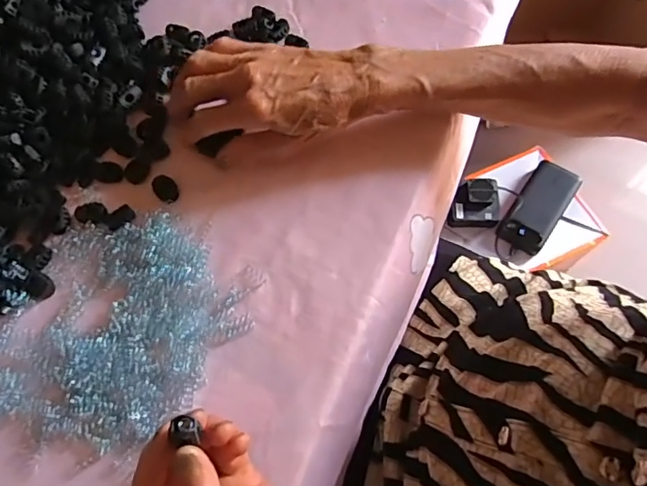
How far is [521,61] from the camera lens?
1.206 ft

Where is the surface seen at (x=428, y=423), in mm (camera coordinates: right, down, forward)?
(79, 136, 376)

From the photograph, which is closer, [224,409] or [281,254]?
[224,409]

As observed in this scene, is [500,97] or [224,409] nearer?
[224,409]

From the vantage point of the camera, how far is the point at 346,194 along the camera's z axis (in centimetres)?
39.5

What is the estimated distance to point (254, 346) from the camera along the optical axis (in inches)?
13.62

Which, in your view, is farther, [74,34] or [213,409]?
[74,34]

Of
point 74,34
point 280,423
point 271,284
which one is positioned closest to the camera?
point 280,423

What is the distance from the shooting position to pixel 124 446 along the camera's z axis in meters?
0.32

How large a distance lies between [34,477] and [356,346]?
0.727 ft

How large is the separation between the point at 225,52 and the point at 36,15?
0.580 ft

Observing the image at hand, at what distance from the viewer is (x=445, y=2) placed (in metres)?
0.46

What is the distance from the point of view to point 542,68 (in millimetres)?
367

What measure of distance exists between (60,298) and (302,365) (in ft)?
0.60

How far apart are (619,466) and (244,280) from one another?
257mm

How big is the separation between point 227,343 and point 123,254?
10.4 centimetres

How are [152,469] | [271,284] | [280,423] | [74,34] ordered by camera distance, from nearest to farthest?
[152,469], [280,423], [271,284], [74,34]

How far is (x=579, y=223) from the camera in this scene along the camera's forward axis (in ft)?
2.63

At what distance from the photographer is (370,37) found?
446 mm

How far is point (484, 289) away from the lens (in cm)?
48.4

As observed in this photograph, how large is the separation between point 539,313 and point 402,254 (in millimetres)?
125

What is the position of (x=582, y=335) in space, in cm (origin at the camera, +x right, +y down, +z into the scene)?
(18.2, 6.5, 35.2)

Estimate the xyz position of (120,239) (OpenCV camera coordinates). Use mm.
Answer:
(-152, -3, 374)
